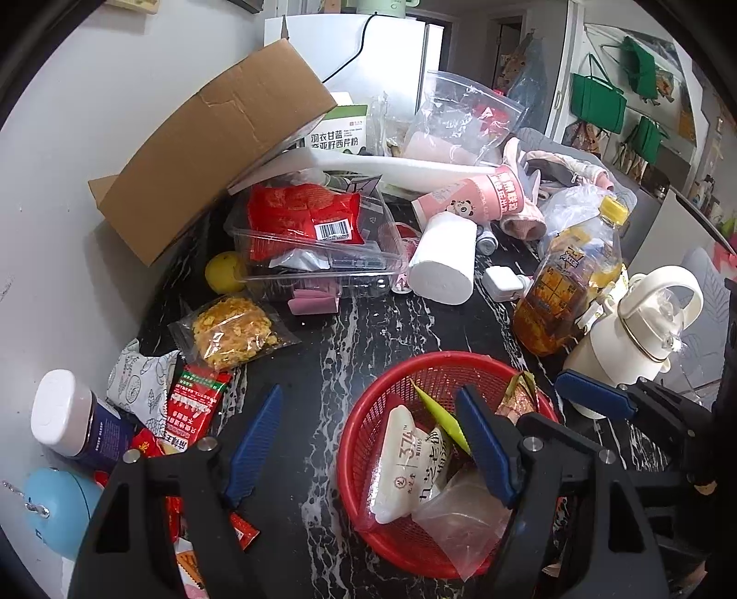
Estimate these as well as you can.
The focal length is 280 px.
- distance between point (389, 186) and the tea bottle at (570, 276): 34.2 cm
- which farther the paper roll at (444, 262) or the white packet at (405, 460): the paper roll
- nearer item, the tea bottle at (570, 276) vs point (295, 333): the tea bottle at (570, 276)
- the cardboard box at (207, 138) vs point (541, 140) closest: the cardboard box at (207, 138)
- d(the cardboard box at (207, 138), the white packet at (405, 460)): 27.8 cm
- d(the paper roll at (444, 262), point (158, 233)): 29.6 cm
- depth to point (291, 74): 16.5 cm
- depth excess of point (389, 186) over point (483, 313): 12.0 cm
